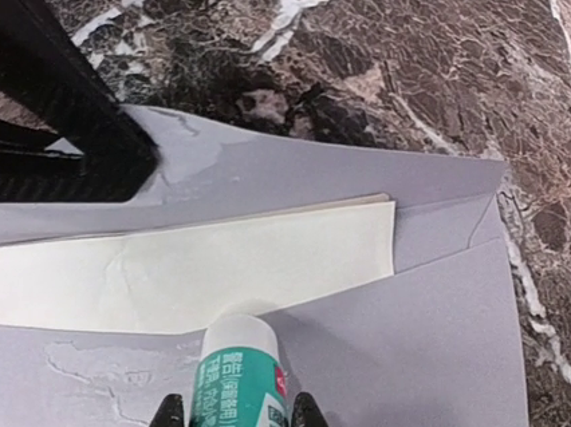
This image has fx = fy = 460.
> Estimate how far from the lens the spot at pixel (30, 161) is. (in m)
I'd estimate 0.088 m.
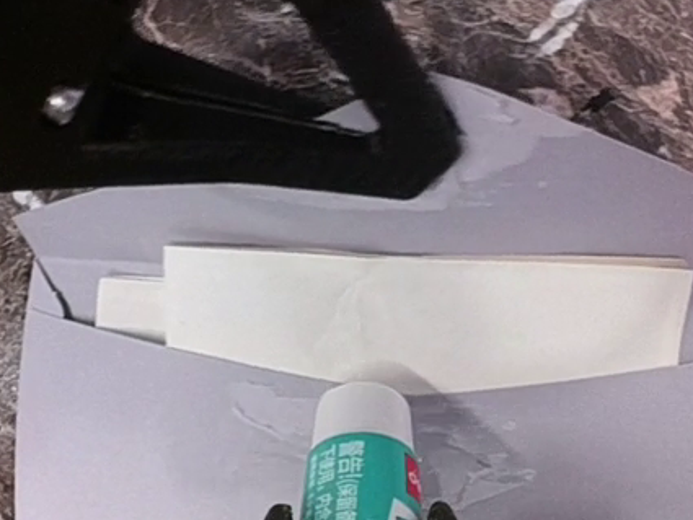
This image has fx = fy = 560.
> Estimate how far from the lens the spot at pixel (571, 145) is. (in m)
I'd estimate 0.097 m.
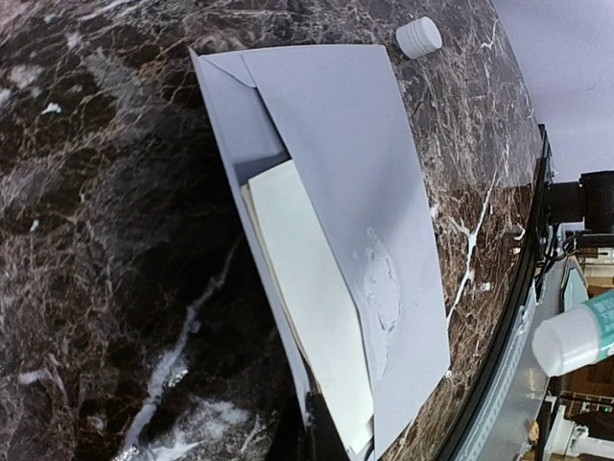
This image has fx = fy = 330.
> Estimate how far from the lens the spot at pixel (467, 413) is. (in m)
I'd estimate 0.246 m.
